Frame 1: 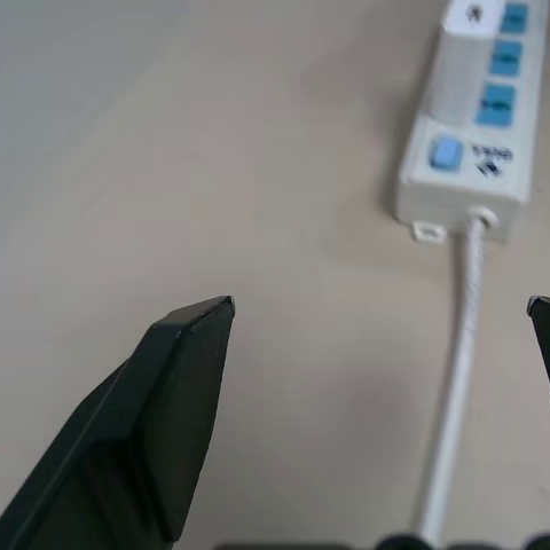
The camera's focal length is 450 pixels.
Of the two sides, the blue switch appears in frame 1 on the right.
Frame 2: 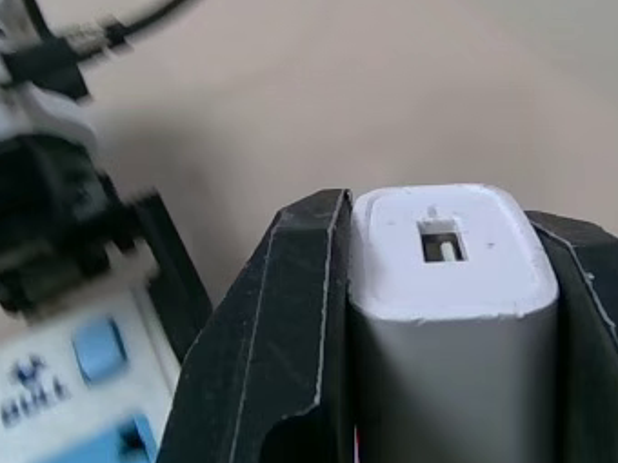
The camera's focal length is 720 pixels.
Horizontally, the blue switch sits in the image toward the left.
